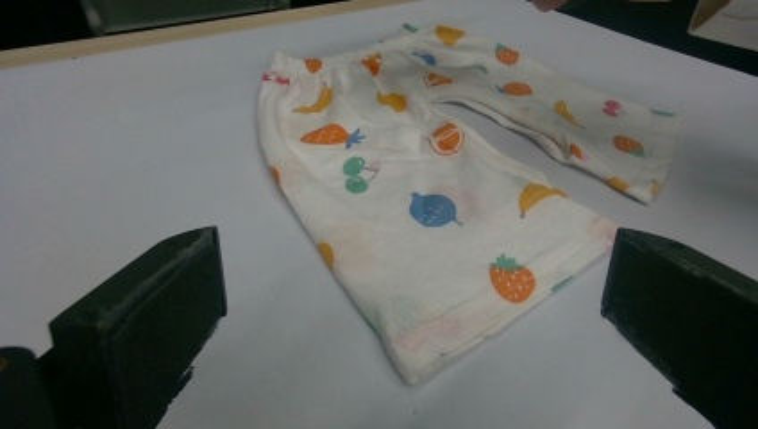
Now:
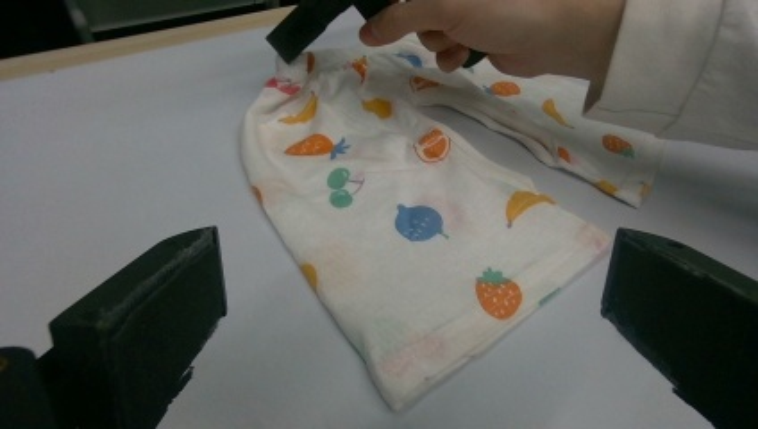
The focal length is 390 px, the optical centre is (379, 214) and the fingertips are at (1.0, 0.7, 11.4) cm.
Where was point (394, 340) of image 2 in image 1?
[410, 318]
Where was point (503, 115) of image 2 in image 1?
[515, 113]
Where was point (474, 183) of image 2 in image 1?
[488, 175]
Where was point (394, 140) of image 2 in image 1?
[408, 132]
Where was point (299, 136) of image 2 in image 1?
[314, 125]
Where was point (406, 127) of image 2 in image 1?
[421, 121]
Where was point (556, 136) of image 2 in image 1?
[568, 134]
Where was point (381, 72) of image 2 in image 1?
[396, 68]
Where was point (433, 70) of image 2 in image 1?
[447, 68]
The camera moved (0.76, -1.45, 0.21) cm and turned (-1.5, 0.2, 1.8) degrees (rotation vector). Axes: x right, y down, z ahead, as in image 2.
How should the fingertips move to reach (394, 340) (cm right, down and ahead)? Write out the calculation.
Same point in image 1: (410, 318)
Lens distortion: small
Corrected for the turn = (410, 318) rotated by (1.5, -0.2, -1.8) degrees = (412, 306)
Parallax in y = 306 - 340 = -34 px
Pixels from centre = 306 - 214 = 92 px
Depth = (focal length · move down - pixels from centre · move ahead) / parallax = (390 · (-1.45) - 92 · 0.21) / (-34) = (-565.5 - 19.32) / (-34) = -584.82 / (-34) = 17.2 cm
Right of the camera = (x - centre x) · depth / focal length = (394 - 379) · 17.2 / 390 = 0.7 cm
Down from the camera = (y - centre y) · depth / focal length = (340 - 214) · 17.2 / 390 = 5.6 cm
Offset = (right, down, depth) - fingertips = (0.7, 5.6, 17.2) - (1.0, 0.7, 11.4) = (-0.3, 4.9, 5.8) cm
Between the fingers? no
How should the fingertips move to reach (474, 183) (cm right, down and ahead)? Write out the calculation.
Same point in image 1: (488, 175)
Lens distortion: small
Corrected for the turn = (488, 175) rotated by (1.5, -0.2, -1.8) degrees = (485, 161)
Parallax in y = 161 - 183 = -22 px
Pixels from centre = 161 - 214 = -53 px
Depth = (focal length · move down - pixels from centre · move ahead) / parallax = (390 · (-1.45) - (-53) · 0.21) / (-22) = (-565.5 - (-11.13)) / (-22) = -554.37 / (-22) = 25.2 cm
Right of the camera = (x - centre x) · depth / focal length = (474 - 379) · 25.2 / 390 = 6.1 cm
Down from the camera = (y - centre y) · depth / focal length = (183 - 214) · 25.2 / 390 = -2.0 cm
Offset = (right, down, depth) - fingertips = (6.1, -2.0, 25.2) - (1.0, 0.7, 11.4) = (5.1, -2.7, 13.8) cm
Between the fingers? no
